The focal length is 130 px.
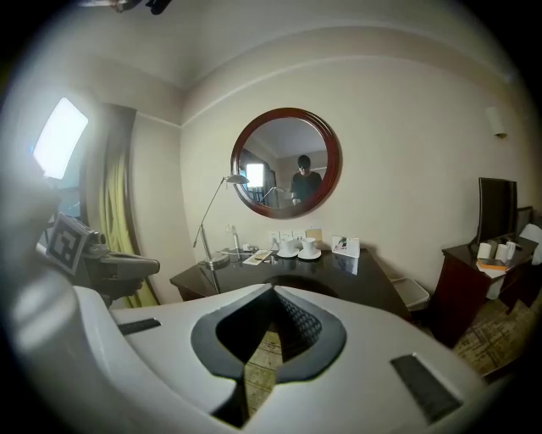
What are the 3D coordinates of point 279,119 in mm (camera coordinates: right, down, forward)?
(60, -746, 784)

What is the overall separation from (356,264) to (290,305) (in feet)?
2.226

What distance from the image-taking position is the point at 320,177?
0.755m

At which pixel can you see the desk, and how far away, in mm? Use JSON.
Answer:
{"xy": [340, 276], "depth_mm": 509}

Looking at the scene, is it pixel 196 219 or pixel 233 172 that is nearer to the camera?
pixel 233 172

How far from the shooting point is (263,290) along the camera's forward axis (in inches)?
3.73

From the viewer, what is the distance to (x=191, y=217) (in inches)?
50.52

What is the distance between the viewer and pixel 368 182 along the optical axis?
2.129 ft

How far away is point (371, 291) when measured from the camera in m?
0.371

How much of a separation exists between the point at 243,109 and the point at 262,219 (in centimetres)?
95.3

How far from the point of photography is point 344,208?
28.87 inches

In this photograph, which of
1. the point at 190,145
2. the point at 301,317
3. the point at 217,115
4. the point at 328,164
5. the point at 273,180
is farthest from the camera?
the point at 190,145

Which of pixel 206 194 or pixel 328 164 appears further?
pixel 206 194

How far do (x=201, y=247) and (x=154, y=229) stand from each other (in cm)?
52.8

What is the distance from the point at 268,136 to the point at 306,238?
0.769m

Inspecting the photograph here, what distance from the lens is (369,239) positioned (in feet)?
2.274

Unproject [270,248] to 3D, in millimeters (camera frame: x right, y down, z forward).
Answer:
(-2, 213, 976)

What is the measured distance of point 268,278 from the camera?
0.598 m
